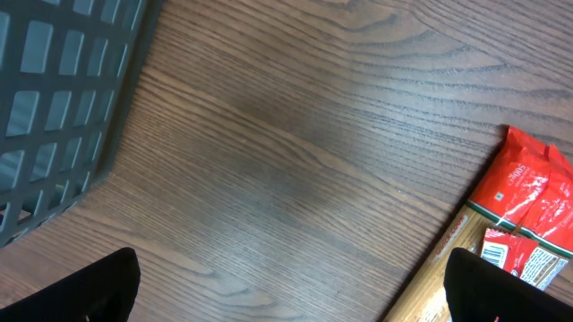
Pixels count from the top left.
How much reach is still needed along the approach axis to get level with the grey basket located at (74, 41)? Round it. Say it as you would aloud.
eleven centimetres
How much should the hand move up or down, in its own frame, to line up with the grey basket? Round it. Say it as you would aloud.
up six centimetres
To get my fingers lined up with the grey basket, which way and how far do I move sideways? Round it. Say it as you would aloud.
left twelve centimetres
